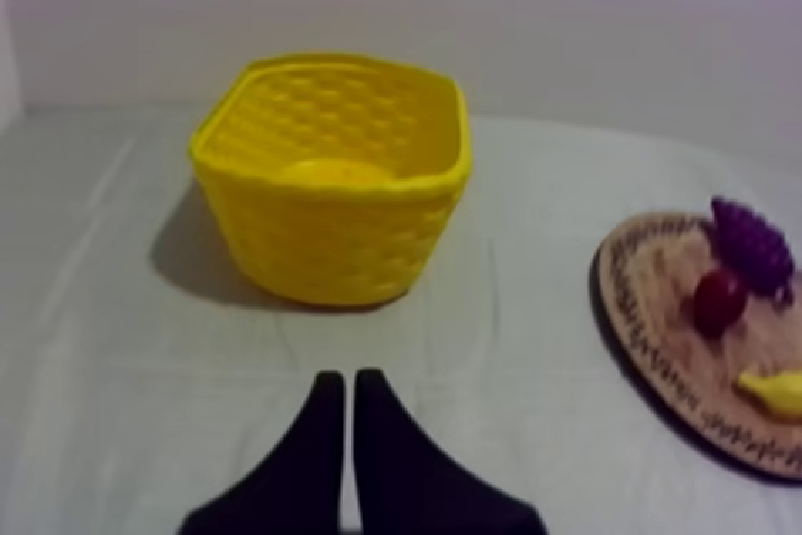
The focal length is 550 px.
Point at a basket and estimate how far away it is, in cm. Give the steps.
Location: (334, 242)
Edge pixels: (196, 179), (468, 179)
Size in pixels = 468 - 196 = 272 px
Physical size ≈ 17.5 cm
Distance from the camera = focal length · physical size / size in pixels = 550 · 17.5 / 272 = 35.4 cm
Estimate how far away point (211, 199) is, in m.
0.36
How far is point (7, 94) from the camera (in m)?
0.61
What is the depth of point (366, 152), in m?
0.54
